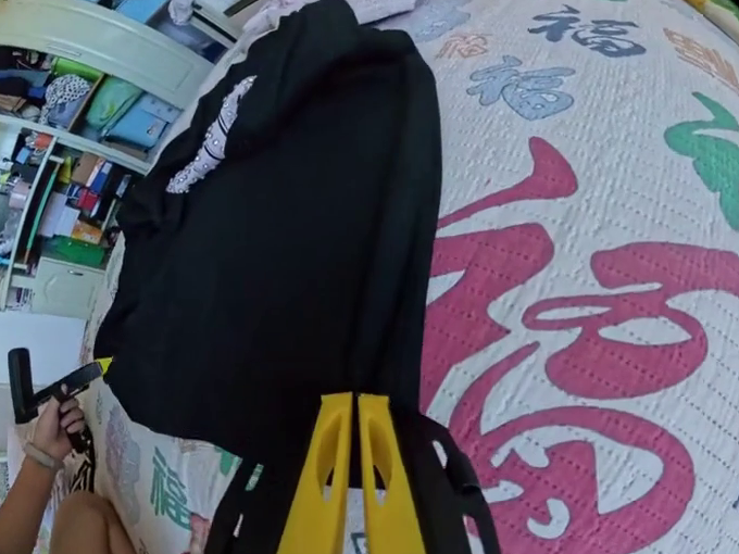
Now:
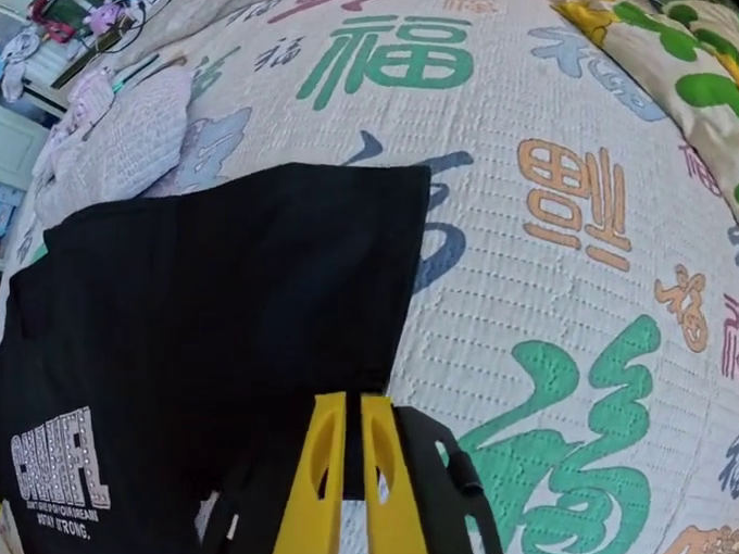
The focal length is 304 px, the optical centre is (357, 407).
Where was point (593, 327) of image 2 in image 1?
out of view
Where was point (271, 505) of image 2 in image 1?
on the gripper
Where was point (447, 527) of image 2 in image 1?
on the gripper
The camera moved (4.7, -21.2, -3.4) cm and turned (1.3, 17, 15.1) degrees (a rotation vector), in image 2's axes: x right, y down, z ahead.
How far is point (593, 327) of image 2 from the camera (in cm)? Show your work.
In image 1: out of view, so can't triangulate
Estimated depth ≈ 12.5 cm
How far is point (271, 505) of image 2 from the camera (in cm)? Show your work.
In image 1: it moves with the camera, so can't triangulate
Estimated depth ≈ 7.5 cm
